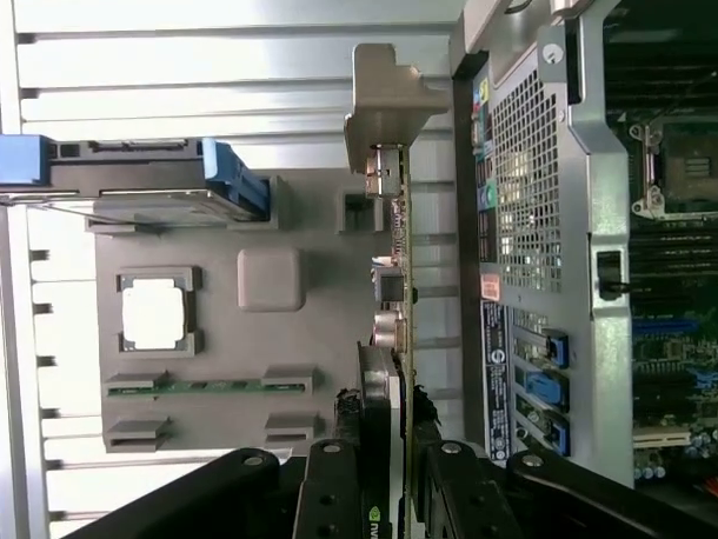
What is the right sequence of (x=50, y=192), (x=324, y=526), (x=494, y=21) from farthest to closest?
(x=494, y=21) > (x=50, y=192) > (x=324, y=526)

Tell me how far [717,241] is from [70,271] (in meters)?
0.487

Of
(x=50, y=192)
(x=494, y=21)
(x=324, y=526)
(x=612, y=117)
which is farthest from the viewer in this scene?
(x=612, y=117)

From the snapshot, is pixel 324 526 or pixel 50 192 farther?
pixel 50 192

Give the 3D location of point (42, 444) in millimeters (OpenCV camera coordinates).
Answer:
(-244, 135, 354)

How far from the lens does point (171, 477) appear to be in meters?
0.355

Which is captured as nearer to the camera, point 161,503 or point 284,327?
point 161,503

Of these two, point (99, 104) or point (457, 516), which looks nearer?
point (457, 516)

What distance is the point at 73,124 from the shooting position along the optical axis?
347 millimetres

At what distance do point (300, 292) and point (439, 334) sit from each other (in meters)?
0.177

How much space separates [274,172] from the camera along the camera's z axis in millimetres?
347

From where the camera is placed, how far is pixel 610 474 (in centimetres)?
18.9

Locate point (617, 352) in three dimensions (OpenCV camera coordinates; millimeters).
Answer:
(106, 34, 188)

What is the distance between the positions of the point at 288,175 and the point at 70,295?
19.0cm

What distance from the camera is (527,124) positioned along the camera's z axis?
24.7 cm

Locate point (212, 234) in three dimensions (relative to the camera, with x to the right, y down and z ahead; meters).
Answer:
(-0.108, -0.026, 0.344)

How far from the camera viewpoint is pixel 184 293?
0.332m

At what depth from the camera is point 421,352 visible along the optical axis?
14.11 inches

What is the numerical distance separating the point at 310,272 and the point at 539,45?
21.3cm

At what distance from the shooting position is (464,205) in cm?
33.7

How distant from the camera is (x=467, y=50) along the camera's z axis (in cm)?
29.7
